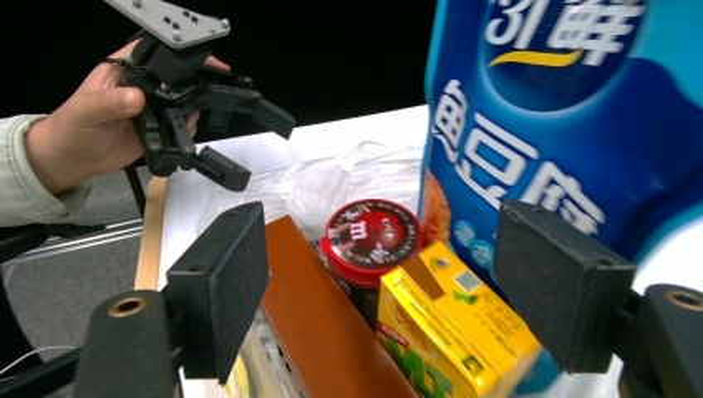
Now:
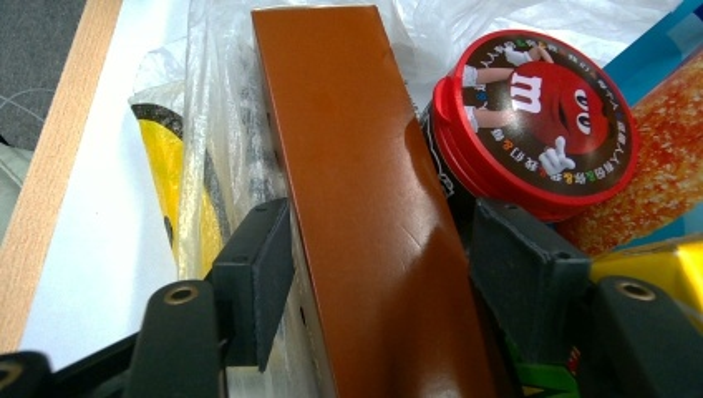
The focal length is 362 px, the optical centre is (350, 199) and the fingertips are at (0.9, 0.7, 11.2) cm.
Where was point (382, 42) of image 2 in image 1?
[294, 229]
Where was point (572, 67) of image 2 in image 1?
[380, 209]
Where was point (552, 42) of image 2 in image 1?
[369, 201]
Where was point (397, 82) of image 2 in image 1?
[305, 246]
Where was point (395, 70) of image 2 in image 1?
[303, 240]
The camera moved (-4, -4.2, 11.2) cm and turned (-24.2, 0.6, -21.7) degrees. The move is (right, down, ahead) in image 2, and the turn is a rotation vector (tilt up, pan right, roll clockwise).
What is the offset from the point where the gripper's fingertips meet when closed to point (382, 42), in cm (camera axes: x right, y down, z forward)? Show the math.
In image 1: (294, 229)
Lens distortion: small
With the camera's turn undone = (294, 229) rotated by (24.2, -0.6, 21.7) degrees = (309, 49)
Parallax in x = 309 - 382 = -73 px
Pixels from centre = 309 - 350 = -41 px
Depth = (focal length * move right - pixels from centre * move ahead) / parallax = (362 * (-4) - (-41) * 11.2) / (-73) = (-1448 - (-459.2)) / (-73) = -988.8 / (-73) = 13.5 cm
Right of the camera = (x - centre x) * depth / focal length = (382 - 350) * 13.5 / 362 = 1.2 cm
Down from the camera = (y - centre y) * depth / focal length = (42 - 199) * 13.5 / 362 = -5.9 cm
From the fingertips = (right, down, depth) - fingertips = (1.2, -5.9, 13.5) - (0.9, 0.7, 11.2) = (0.3, -6.6, 2.3) cm
Between the fingers? no
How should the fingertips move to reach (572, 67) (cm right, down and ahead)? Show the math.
In image 1: (380, 209)
Lens distortion: small
With the camera's turn undone = (380, 209) rotated by (24.2, -0.6, 21.7) degrees = (402, 63)
Parallax in x = 402 - 572 = -170 px
Pixels from centre = 402 - 350 = 52 px
Depth = (focal length * move right - pixels from centre * move ahead) / parallax = (362 * (-4) - 52 * 11.2) / (-170) = (-1448 - 582.4) / (-170) = -2030.4 / (-170) = 11.9 cm
Right of the camera = (x - centre x) * depth / focal length = (572 - 350) * 11.9 / 362 = 7.3 cm
Down from the camera = (y - centre y) * depth / focal length = (67 - 199) * 11.9 / 362 = -4.3 cm
From the fingertips = (right, down, depth) - fingertips = (7.3, -4.3, 11.9) - (0.9, 0.7, 11.2) = (6.4, -5.0, 0.7) cm
Between the fingers? no
